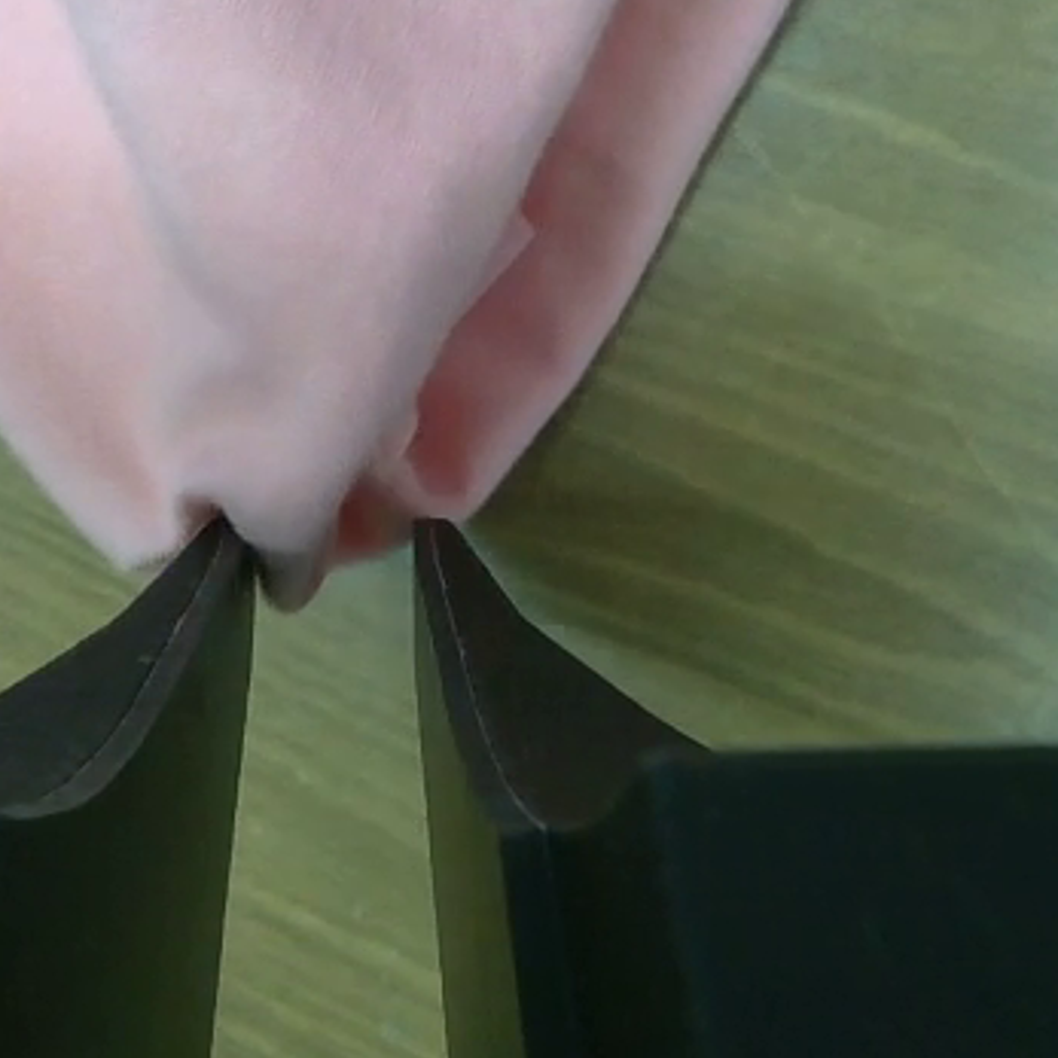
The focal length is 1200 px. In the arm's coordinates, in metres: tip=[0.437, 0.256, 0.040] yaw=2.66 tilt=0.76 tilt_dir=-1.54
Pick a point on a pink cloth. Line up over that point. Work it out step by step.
Pink cloth: pixel (230, 47)
Spot straight below the gripper: (328, 545)
Offset right in the image ~ -0.005 m
Offset up in the image ~ 0.059 m
Image right, in the arm's axes = (cos(yaw), sin(yaw)) = (cos(2.66), sin(2.66)) = (-0.886, 0.463)
Image up, in the arm's axes = (-sin(yaw), cos(yaw)) = (-0.463, -0.886)
Move = offset right * image right + offset up * image up = -0.005 * (-0.886, 0.463) + 0.059 * (-0.463, -0.886) = (-0.023, -0.055) m
New position = tip + move = (0.437, 0.256) + (-0.023, -0.055) = (0.414, 0.201) m
Length of the move = sqrt((-0.023)**2 + (-0.055)**2) = 0.060 m
Lined up to begin with (within 0.02 m)? 0.060 >= 0.02, so no
